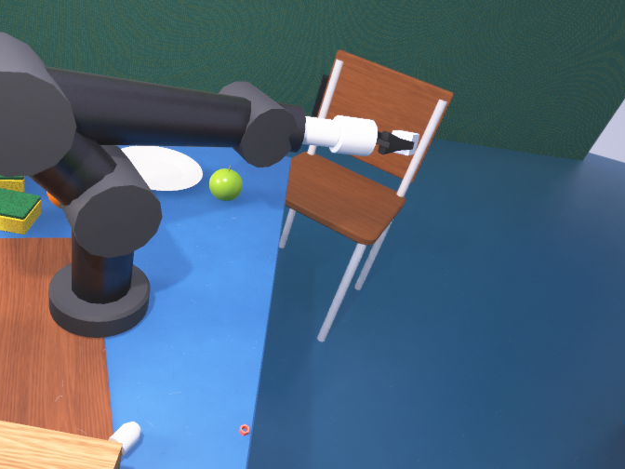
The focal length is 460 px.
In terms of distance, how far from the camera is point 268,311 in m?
0.663

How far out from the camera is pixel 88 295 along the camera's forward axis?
521mm

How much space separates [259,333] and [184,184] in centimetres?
37.3

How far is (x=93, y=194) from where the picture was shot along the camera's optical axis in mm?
426

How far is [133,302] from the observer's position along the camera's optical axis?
1.799ft

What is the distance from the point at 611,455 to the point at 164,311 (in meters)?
1.680

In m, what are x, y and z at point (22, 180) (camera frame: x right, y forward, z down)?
(-0.459, 0.694, -0.086)

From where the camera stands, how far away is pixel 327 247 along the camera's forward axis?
213.6 centimetres

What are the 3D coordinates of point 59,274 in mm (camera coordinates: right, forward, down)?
(-316, 549, 49)

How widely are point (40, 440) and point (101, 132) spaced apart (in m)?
0.281

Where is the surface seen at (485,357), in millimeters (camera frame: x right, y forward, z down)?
(666, 1827, 476)

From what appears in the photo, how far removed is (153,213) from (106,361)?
18.4cm

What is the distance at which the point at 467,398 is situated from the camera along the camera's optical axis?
63.68 inches

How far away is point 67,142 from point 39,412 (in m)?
0.272

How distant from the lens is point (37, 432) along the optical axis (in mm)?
374

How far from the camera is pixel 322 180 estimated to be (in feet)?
5.319

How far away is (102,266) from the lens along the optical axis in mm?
501
